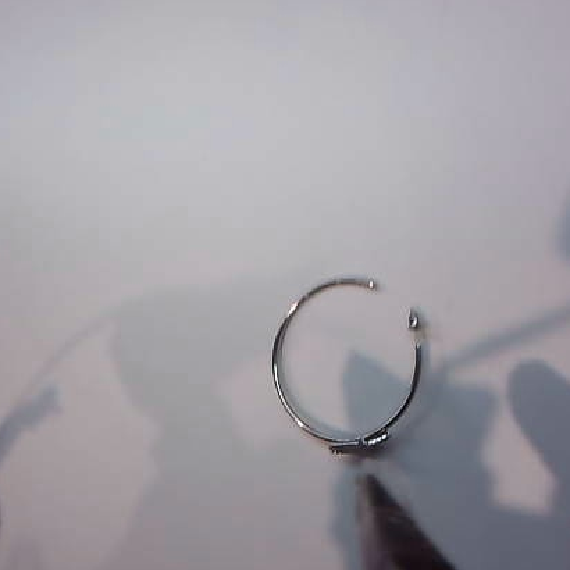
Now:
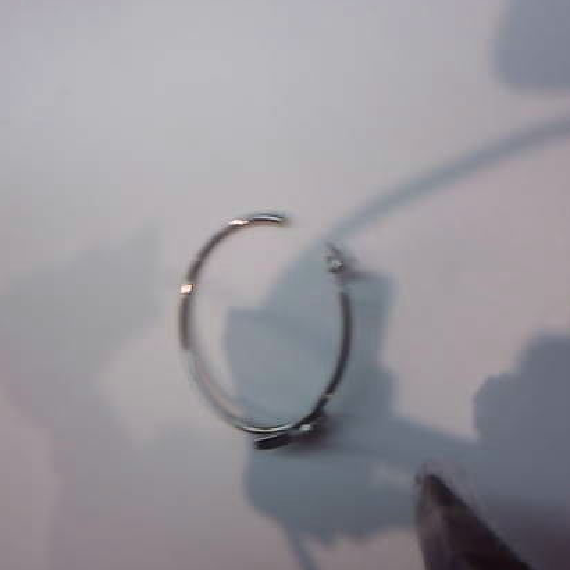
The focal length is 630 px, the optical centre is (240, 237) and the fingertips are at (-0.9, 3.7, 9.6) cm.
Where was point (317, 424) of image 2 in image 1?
[380, 442]
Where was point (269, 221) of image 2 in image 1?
[363, 284]
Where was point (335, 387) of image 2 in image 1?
[400, 416]
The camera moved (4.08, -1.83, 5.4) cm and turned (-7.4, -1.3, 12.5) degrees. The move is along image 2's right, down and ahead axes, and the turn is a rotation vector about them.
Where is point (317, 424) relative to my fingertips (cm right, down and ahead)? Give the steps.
In image 1: (380, 442)
Lens distortion: small
Corrected for the turn = (380, 442) rotated by (7.4, 1.3, -12.5) degrees = (422, 321)
Parallax in x = 422 - 317 = 105 px
Pixels from centre = 422 - 240 = 182 px
Depth = (focal length * move right - pixels from centre * move ahead) / parallax = (630 * 4.08 - 182 * 5.4) / 105 = (2570.4 - 982.8) / 105 = 1587.6 / 105 = 15.1 cm
Right of the camera = (x - centre x) * depth / focal length = (317 - 240) * 15.1 / 630 = 1.8 cm
Down from the camera = (y - centre y) * depth / focal length = (424 - 237) * 15.1 / 630 = 4.5 cm
From the fingertips = (right, down, depth) - fingertips = (1.8, 4.5, 15.1) - (-0.9, 3.7, 9.6) = (2.7, 0.8, 5.5) cm
Between the fingers? no
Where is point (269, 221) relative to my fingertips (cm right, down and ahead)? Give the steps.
In image 1: (363, 284)
Lens distortion: small
Corrected for the turn = (363, 284) rotated by (7.4, 1.3, -12.5) degrees = (376, 174)
Parallax in x = 376 - 269 = 107 px
Pixels from centre = 376 - 240 = 136 px
Depth = (focal length * move right - pixels from centre * move ahead) / parallax = (630 * 4.08 - 136 * 5.4) / 107 = (2570.4 - 734.4) / 107 = 1836 / 107 = 17.2 cm
Right of the camera = (x - centre x) * depth / focal length = (269 - 240) * 17.2 / 630 = 0.8 cm
Down from the camera = (y - centre y) * depth / focal length = (221 - 237) * 17.2 / 630 = -0.4 cm
From the fingertips = (right, down, depth) - fingertips = (0.8, -0.4, 17.2) - (-0.9, 3.7, 9.6) = (1.7, -4.1, 7.6) cm
Between the fingers? no
